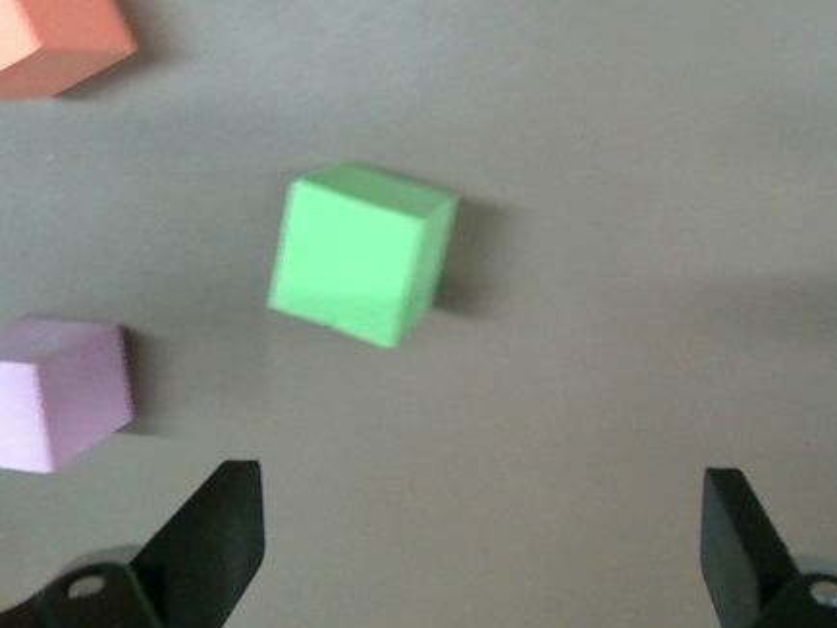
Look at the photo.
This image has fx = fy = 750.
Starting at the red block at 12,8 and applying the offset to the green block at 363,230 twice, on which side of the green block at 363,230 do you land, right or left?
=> right
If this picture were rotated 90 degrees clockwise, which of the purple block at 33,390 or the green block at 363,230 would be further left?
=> the purple block
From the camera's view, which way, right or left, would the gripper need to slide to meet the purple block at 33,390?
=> left
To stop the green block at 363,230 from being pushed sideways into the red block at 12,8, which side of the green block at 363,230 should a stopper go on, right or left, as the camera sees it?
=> left
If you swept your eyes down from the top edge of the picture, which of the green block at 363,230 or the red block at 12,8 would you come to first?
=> the red block
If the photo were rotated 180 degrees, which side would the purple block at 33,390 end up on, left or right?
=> right
